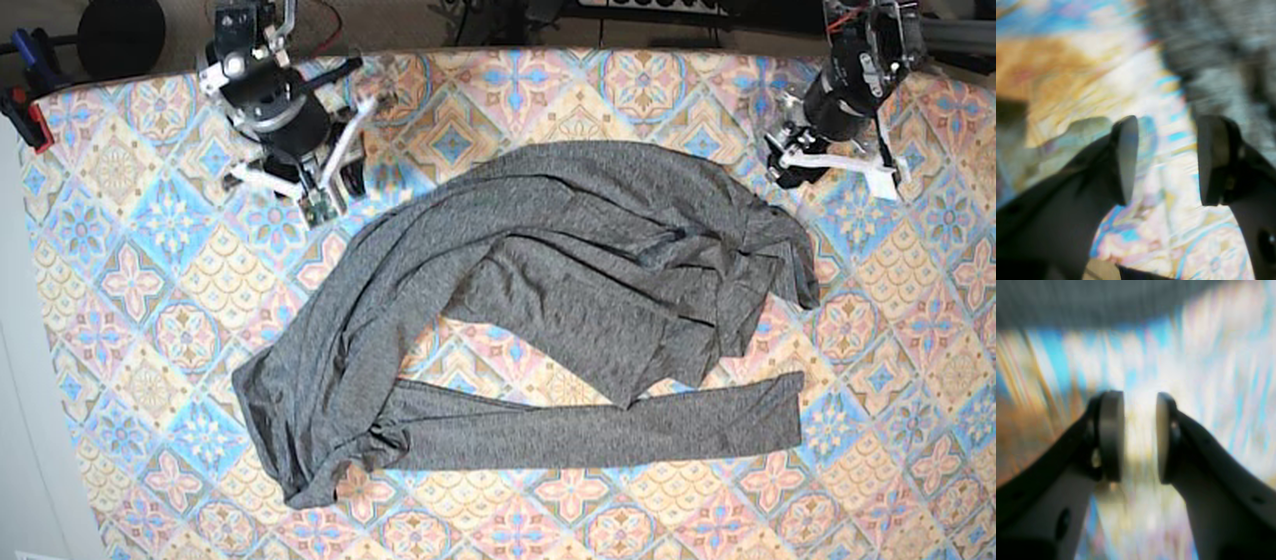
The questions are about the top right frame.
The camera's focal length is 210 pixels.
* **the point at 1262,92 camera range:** 170 mm
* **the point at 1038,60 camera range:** 138 mm
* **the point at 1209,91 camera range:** 151 mm
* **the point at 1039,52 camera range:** 137 mm
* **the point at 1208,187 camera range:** 88 mm
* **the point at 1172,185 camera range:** 174 mm
